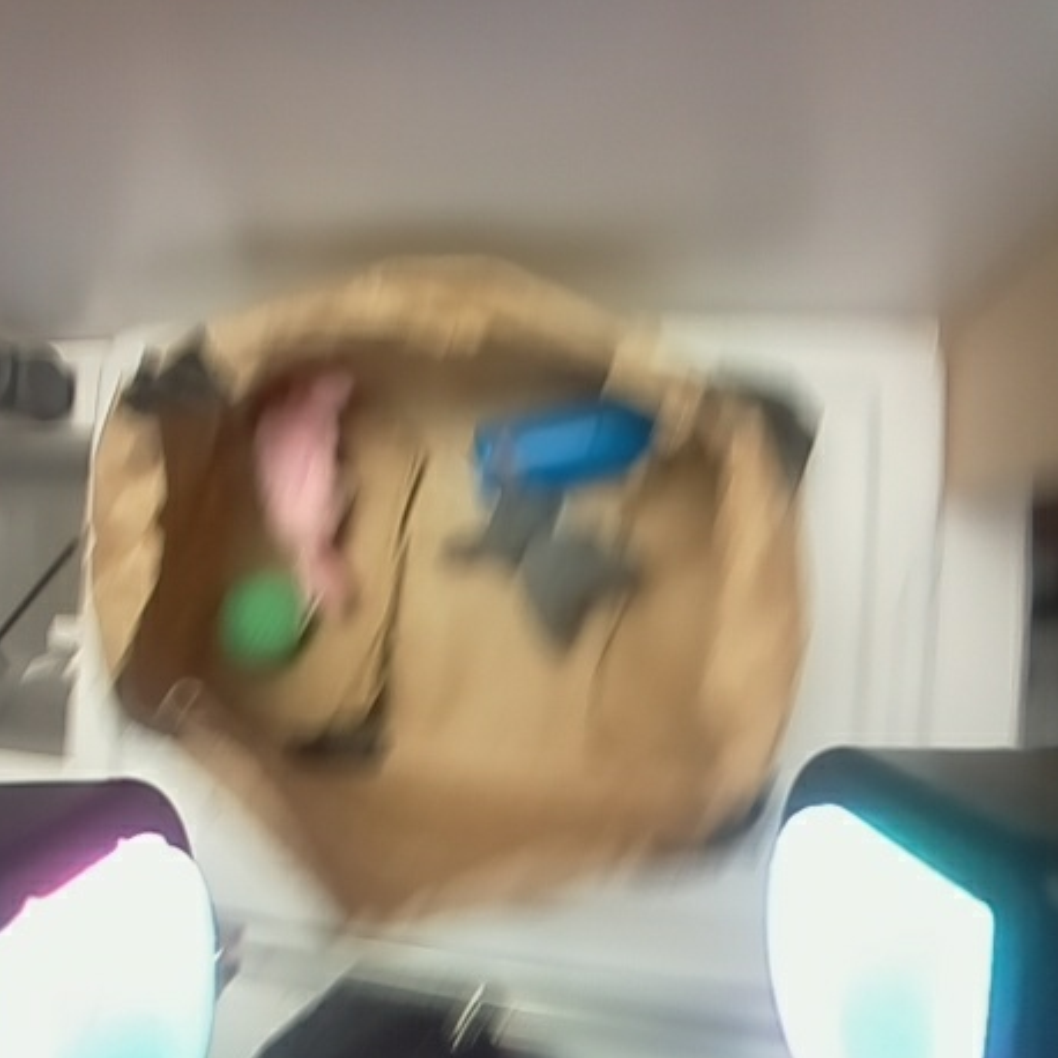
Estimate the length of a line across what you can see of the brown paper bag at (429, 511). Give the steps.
Actual size ≈ 21.1 cm
Endpoints: (358, 277), (544, 889)
Apparent size = √((544 - 358)² + (889 - 277)²) = 640 px
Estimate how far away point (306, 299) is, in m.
0.264
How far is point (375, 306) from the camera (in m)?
0.262
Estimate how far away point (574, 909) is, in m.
0.331
